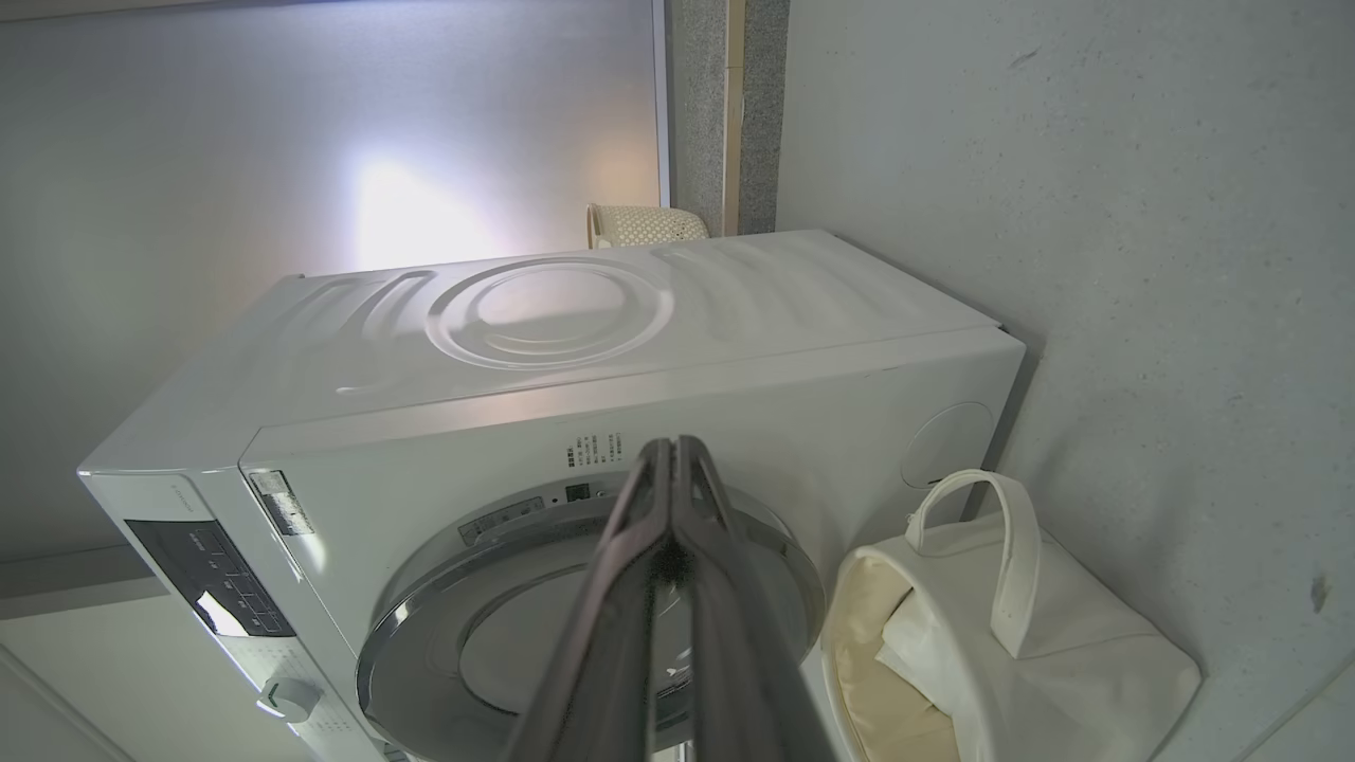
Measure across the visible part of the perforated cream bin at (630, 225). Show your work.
Real span ≈ 24.0 cm
Opposite edges: (586, 225), (705, 225)
Apparent span = 705 - 586 = 119 px
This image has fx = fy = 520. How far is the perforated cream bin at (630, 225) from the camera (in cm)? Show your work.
Depth = focal length * real span / apparent span = 520 * 24.0 / 119 = 104.9 cm
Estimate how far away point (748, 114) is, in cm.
100.5
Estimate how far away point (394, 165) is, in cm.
110.2
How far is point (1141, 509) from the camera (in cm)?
44.8
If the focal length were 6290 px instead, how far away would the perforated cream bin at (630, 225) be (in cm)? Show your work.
Depth = focal length * real span / apparent span = 6290 * 24.0 / 119 = 1268.6 cm
